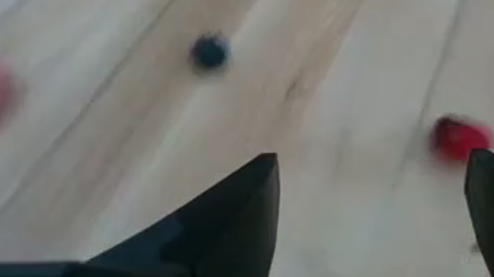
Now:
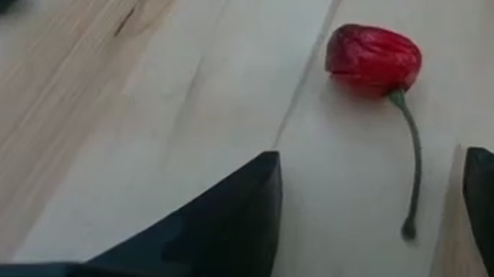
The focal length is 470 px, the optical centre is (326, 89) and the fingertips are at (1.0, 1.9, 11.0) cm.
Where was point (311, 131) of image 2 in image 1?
[415, 185]
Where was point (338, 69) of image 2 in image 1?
[439, 145]
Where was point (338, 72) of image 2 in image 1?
[438, 147]
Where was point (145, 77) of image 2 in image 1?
[309, 129]
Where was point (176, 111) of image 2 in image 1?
[331, 159]
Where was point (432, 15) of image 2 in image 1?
[493, 105]
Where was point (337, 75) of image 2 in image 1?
[437, 149]
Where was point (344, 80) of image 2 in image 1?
[441, 152]
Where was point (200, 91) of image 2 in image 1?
[345, 145]
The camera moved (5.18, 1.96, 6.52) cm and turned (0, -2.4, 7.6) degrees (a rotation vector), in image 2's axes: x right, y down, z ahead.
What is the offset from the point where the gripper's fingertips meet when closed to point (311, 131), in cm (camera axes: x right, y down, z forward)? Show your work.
In image 1: (415, 185)
Lens distortion: small
Without the rotation = (415, 185) rotated by (0, 2.4, -7.6) degrees = (448, 172)
Parallax in x = 448 − 311 = 137 px
Pixels from centre = 448 − 326 = 122 px
Depth = (focal length × move right − pixels from centre × move ahead) ÷ parallax = (470 × 5.18 − 122 × 6.52) ÷ 137 = (2434.6 − 795.44) ÷ 137 = 1639.16 ÷ 137 = 12.0 cm
Right of the camera = (x − centre x) × depth ÷ focal length = (311 − 326) × 12.0 ÷ 470 = -0.4 cm
Down from the camera = (y − centre y) × depth ÷ focal length = (131 − 89) × 12.0 ÷ 470 = 1.1 cm
Offset = (right, down, depth) − fingertips = (-0.4, 1.1, 12.0) − (1.0, 1.9, 11.0) = (-1.4, -0.8, 1.0) cm
Between the fingers? maybe
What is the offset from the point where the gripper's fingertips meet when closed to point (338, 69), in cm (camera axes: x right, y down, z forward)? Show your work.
In image 1: (439, 145)
Lens distortion: small
Without the rotation = (439, 145) rotated by (0, 2.4, -7.6) degrees = (467, 129)
Parallax in x = 467 − 338 = 129 px
Pixels from centre = 467 − 326 = 141 px
Depth = (focal length × move right − pixels from centre × move ahead) ÷ parallax = (470 × 5.18 − 141 × 6.52) ÷ 129 = (2434.6 − 919.32) ÷ 129 = 1515.28 ÷ 129 = 11.7 cm
Right of the camera = (x − centre x) × depth ÷ focal length = (338 − 326) × 11.7 ÷ 470 = 0.3 cm
Down from the camera = (y − centre y) × depth ÷ focal length = (69 − 89) × 11.7 ÷ 470 = -0.5 cm
Offset = (right, down, depth) − fingertips = (0.3, -0.5, 11.7) − (1.0, 1.9, 11.0) = (-0.7, -2.4, 0.7) cm
Between the fingers? no
